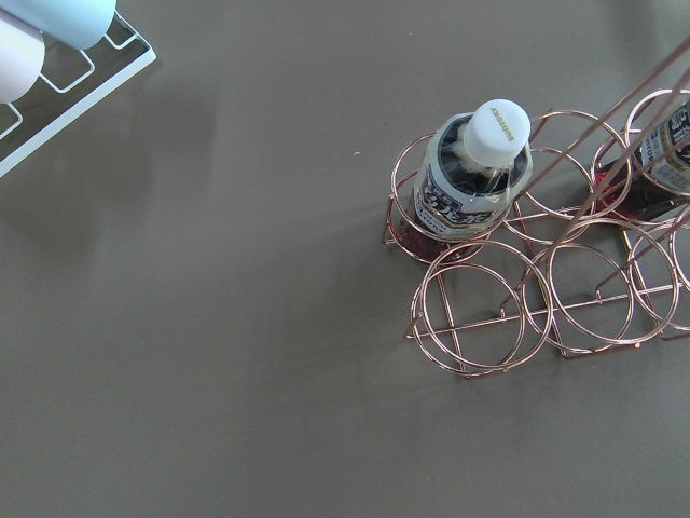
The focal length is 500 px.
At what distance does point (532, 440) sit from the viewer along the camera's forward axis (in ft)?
1.356

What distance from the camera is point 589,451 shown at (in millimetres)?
411

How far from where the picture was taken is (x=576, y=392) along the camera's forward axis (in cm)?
42.4

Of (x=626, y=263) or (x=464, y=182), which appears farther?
(x=626, y=263)

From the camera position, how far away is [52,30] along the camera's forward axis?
1.385 feet

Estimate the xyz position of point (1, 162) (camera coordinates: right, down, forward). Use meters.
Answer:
(-0.329, -0.095, 0.478)

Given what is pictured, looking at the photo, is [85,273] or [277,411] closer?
[277,411]

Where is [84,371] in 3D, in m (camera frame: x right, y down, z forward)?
(-0.225, 0.095, 0.432)

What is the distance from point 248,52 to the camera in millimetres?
522

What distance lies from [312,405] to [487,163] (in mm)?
251

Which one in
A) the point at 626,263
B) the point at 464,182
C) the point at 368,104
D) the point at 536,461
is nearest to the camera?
the point at 464,182

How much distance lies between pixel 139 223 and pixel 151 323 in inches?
3.77

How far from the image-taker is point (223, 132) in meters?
0.496

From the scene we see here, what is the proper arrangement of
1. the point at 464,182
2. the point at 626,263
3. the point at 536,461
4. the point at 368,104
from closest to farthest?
1. the point at 464,182
2. the point at 536,461
3. the point at 626,263
4. the point at 368,104

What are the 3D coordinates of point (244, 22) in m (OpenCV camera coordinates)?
(-0.108, -0.255, 0.533)

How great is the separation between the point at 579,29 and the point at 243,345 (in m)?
0.471

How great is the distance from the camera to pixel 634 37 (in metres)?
0.524

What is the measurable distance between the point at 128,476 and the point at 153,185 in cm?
25.9

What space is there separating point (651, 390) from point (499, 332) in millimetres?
134

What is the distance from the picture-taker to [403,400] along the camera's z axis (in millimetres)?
423

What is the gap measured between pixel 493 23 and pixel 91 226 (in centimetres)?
45.5

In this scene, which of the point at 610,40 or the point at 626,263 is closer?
the point at 626,263

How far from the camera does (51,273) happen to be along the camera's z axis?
45.6 cm
